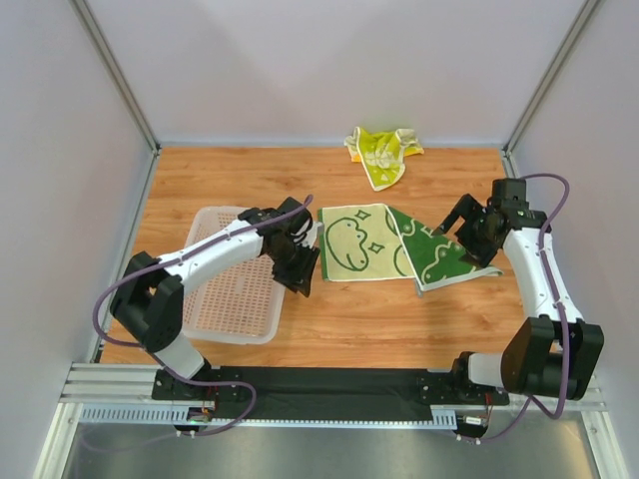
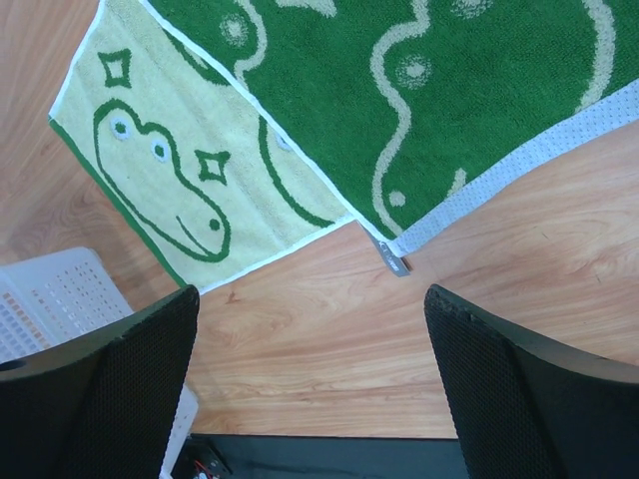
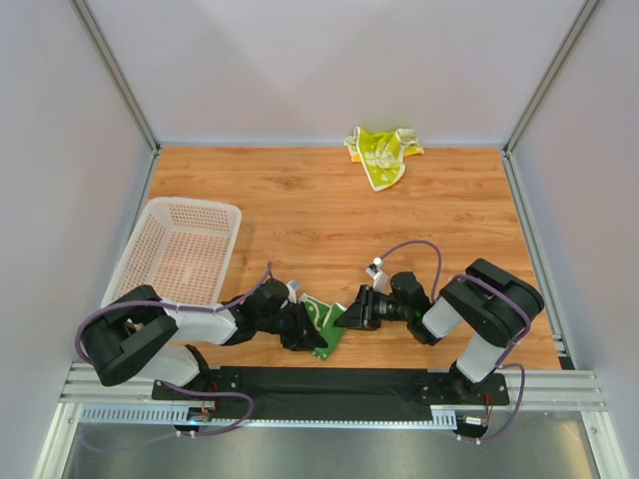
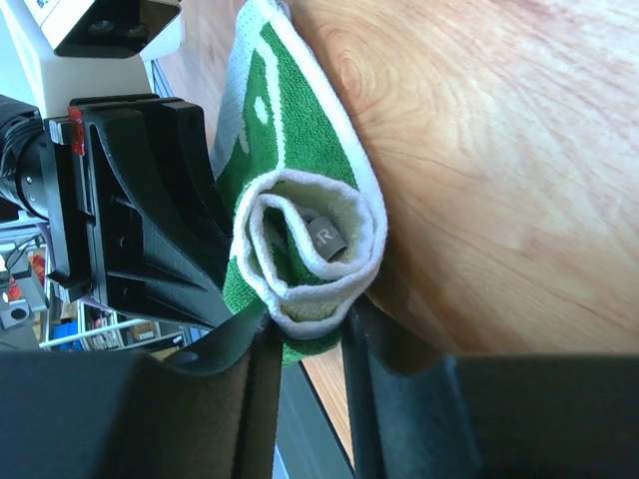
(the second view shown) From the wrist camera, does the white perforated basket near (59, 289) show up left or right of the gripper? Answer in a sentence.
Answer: Horizontally, the white perforated basket near (59, 289) is offset from the gripper to the left.
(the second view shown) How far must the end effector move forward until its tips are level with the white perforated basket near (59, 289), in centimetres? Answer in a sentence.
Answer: The approach-axis offset between the TCP and the white perforated basket near (59, 289) is 15.0 centimeters.
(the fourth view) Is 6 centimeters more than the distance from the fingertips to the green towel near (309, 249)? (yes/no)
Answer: yes
